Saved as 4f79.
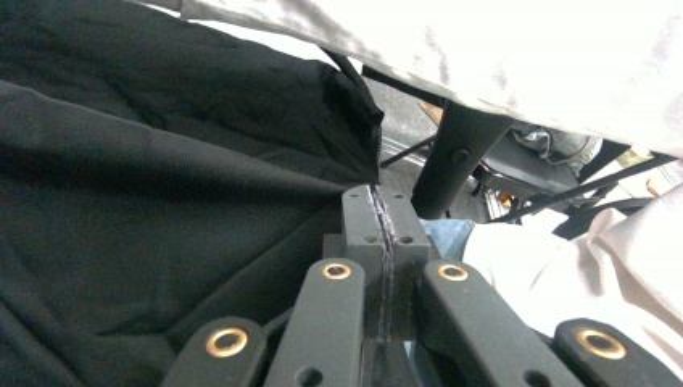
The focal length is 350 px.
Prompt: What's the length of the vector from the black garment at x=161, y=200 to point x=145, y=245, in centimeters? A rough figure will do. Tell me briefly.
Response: Straight line: 2cm.

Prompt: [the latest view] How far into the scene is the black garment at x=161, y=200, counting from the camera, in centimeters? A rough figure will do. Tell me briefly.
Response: Roughly 17cm from the viewpoint.

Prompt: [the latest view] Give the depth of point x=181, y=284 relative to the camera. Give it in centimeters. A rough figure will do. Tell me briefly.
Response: Looks like 16cm.

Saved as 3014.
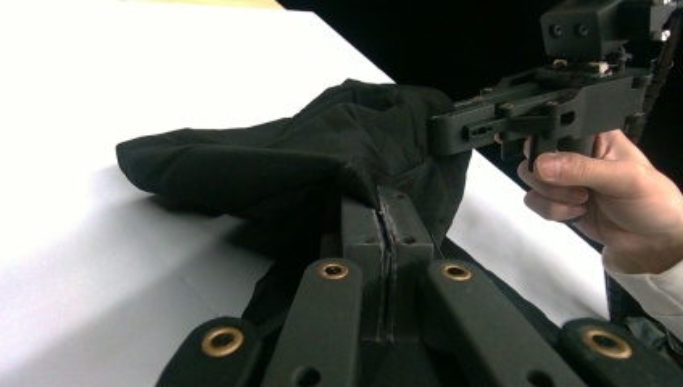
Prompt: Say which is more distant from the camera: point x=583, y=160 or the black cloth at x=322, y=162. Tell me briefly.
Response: point x=583, y=160

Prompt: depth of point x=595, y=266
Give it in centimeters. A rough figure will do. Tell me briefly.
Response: Around 39cm.

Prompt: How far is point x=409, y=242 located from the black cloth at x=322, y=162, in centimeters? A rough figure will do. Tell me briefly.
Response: It comes to 6cm.

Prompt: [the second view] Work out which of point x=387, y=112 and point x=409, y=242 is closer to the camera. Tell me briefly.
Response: Point x=409, y=242 sits closer.

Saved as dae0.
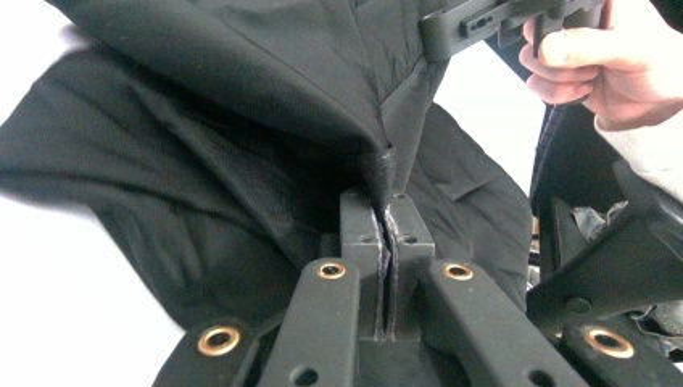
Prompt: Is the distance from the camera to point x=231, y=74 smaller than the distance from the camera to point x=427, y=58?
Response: Yes

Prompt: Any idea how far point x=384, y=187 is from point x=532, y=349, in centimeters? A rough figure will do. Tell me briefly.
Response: Looks like 6cm.

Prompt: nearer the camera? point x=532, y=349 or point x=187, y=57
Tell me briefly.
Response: Point x=532, y=349 is closer.

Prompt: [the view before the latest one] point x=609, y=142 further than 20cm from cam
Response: Yes

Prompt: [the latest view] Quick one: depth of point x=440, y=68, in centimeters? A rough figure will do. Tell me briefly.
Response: I'd estimate 20cm.

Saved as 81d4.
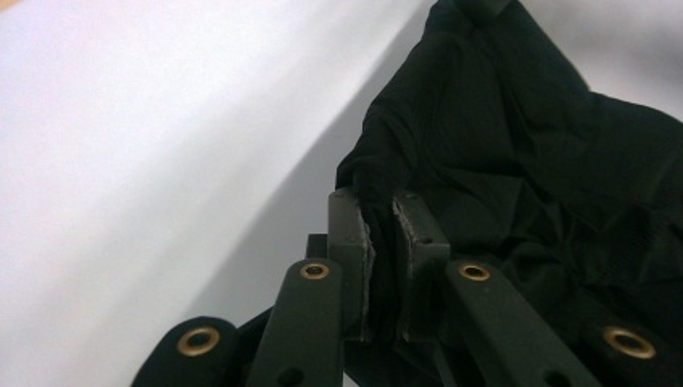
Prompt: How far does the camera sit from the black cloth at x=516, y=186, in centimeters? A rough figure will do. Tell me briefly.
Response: 19cm.

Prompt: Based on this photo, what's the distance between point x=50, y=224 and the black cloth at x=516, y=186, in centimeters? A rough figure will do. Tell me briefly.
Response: I get 24cm.

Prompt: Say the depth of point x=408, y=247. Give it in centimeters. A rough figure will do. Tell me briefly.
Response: It's 8cm away.

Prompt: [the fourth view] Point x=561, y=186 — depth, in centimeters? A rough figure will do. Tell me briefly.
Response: Roughly 20cm.

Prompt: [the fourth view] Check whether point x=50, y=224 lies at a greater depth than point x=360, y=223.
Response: Yes

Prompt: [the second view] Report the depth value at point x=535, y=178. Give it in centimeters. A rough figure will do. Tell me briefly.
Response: 25cm from the camera.

